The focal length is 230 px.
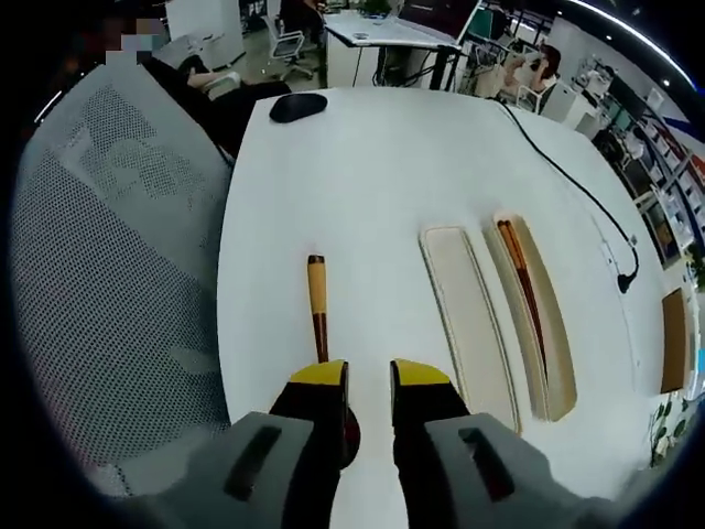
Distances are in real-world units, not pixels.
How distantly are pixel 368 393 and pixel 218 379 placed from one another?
15.4 cm

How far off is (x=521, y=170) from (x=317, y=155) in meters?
0.329

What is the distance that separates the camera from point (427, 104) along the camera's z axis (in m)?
0.380

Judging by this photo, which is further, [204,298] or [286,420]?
[204,298]

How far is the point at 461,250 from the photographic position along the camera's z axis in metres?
0.228

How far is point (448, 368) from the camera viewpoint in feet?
0.575

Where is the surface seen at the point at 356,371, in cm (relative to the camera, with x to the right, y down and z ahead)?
(-0.7, 9.2, 17.2)

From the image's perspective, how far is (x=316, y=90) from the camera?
0.384 meters

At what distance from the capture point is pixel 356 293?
0.663ft

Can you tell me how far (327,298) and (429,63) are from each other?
6.666 feet

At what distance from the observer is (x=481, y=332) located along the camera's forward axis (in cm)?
19.0

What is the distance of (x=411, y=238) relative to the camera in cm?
23.2

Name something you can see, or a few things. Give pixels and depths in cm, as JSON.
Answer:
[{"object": "white table", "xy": [375, 164], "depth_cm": 27.9}, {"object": "wooden spoon", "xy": [318, 320], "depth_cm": 18.4}, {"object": "cutlery case tray", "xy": [472, 326], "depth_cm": 19.2}]

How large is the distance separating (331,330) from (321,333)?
1.0 centimetres

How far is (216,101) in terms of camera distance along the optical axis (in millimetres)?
626

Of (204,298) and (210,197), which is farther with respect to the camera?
(210,197)

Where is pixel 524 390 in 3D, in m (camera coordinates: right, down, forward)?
(0.158, 0.132, 0.161)

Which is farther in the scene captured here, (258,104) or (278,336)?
(258,104)
